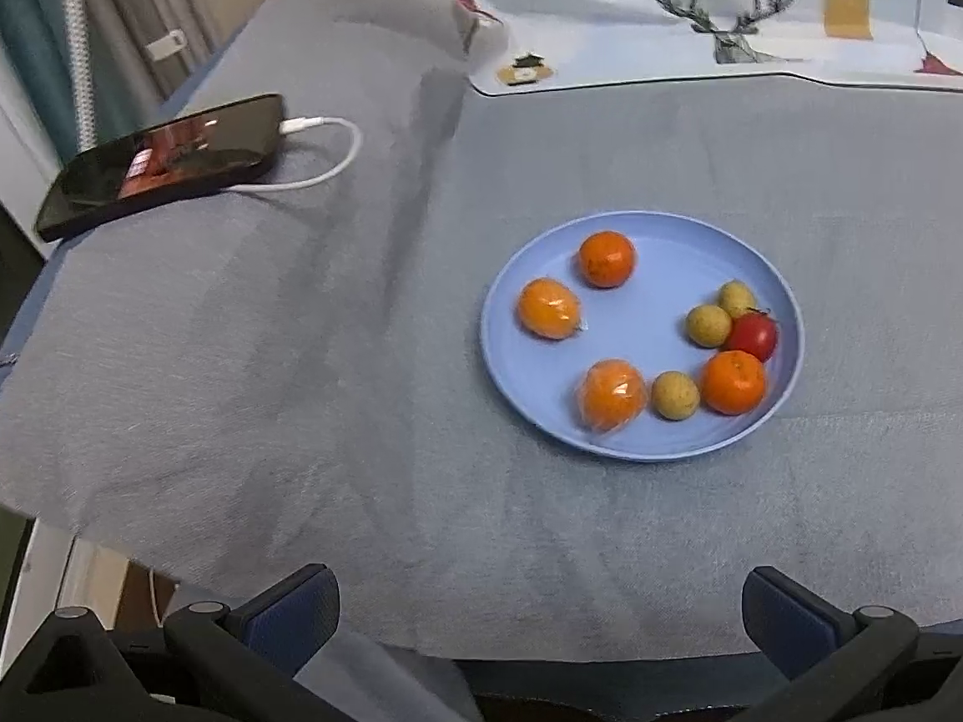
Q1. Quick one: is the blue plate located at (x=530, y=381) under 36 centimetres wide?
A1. yep

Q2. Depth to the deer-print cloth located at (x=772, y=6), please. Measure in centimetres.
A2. 56.3 centimetres

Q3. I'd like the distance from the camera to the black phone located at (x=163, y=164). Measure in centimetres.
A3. 27.6 centimetres

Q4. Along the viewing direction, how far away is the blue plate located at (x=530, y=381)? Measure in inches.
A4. 14.5 inches

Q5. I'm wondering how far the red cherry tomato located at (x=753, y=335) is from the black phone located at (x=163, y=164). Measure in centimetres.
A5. 35.6 centimetres

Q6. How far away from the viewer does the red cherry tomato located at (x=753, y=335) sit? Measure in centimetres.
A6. 35.2 centimetres

